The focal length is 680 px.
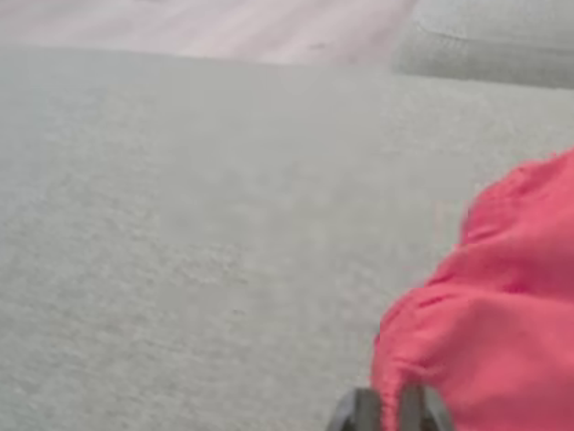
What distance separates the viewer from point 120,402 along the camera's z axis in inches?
6.52

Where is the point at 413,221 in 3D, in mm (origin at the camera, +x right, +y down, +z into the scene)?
(40, 2, 213)

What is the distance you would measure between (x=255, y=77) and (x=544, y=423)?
26.5cm

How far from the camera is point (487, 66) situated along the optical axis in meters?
0.482

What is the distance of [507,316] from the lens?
0.379ft

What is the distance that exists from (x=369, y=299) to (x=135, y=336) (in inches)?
2.49

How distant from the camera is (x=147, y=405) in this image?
0.536 ft

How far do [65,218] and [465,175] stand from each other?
0.444 ft

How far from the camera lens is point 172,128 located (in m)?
0.297

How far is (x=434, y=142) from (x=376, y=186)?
40 mm

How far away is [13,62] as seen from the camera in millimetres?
410

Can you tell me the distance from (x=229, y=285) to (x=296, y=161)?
75 millimetres

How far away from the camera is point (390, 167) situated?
246 mm

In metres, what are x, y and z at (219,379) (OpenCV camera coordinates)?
(-0.017, 0.040, 0.167)

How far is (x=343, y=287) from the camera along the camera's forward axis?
19.0 cm

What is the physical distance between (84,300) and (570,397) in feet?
0.463

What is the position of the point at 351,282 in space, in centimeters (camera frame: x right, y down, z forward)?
(1.8, 1.9, 19.1)

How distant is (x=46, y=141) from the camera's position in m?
0.300
